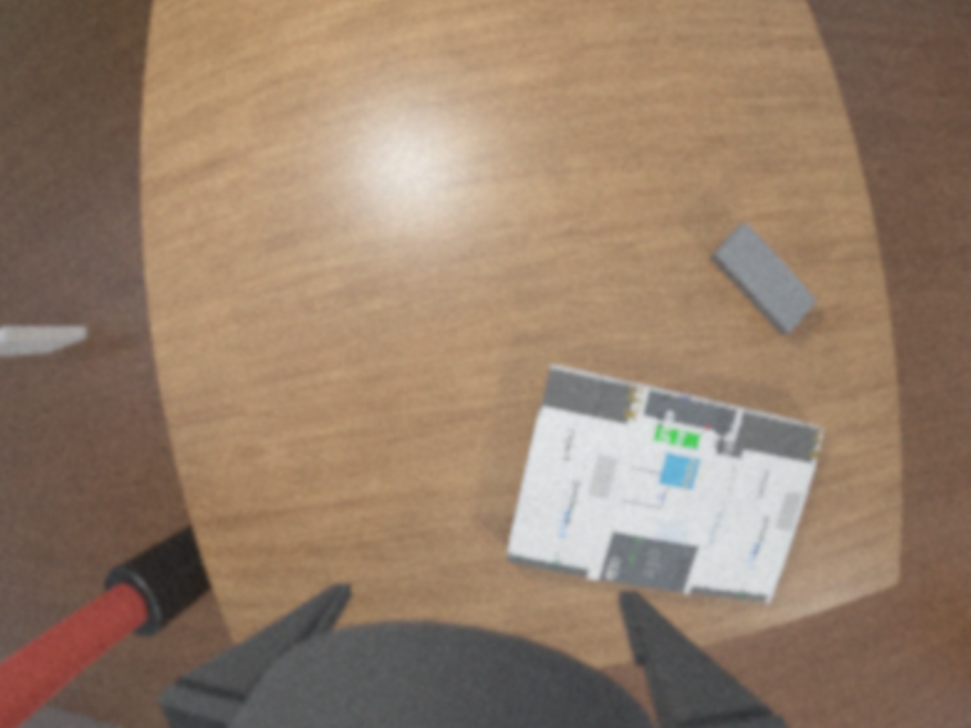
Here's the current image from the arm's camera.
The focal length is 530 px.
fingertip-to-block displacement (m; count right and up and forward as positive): [0.20, 0.10, 0.30]
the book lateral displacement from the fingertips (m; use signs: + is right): 0.12
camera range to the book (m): 0.42
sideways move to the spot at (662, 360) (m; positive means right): 0.12
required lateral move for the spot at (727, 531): right
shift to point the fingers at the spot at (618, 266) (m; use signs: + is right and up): [0.08, 0.10]
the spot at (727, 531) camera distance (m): 0.42
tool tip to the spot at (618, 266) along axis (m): 0.32
